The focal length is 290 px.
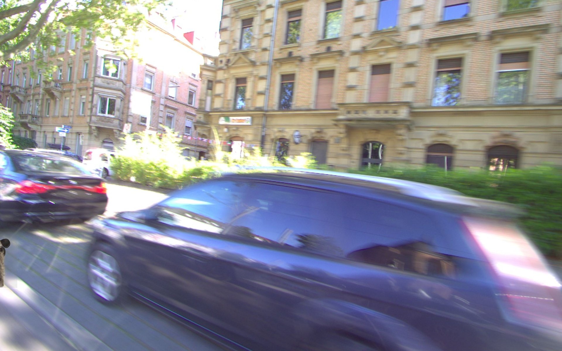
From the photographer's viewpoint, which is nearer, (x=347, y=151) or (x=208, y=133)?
(x=347, y=151)

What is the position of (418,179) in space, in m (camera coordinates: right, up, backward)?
(3.83, 0.11, -8.15)

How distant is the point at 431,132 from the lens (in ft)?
44.1

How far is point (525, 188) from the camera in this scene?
6.85 m

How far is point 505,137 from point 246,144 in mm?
13322

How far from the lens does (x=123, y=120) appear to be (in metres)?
29.2

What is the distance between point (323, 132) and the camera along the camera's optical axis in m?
16.1

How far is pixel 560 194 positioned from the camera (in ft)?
20.9

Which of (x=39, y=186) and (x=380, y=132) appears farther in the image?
(x=380, y=132)

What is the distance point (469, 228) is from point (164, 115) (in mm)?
35433

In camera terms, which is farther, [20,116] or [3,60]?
[20,116]

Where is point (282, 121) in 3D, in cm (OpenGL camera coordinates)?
(-2, 362, -1749)

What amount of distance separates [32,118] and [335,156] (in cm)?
3682

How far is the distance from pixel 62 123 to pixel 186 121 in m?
12.9

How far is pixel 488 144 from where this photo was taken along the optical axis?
12.3 meters

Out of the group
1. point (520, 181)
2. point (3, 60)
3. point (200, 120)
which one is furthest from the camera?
point (200, 120)

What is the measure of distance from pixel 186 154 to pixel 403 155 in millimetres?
28906

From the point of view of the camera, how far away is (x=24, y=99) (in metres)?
36.7

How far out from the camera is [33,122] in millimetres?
33579

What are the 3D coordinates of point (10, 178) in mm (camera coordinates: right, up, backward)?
(-4626, 81, -4910)

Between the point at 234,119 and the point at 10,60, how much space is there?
35.1 ft

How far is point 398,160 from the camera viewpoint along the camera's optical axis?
1389 centimetres

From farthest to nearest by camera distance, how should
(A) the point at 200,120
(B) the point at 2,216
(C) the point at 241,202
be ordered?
1. (A) the point at 200,120
2. (B) the point at 2,216
3. (C) the point at 241,202
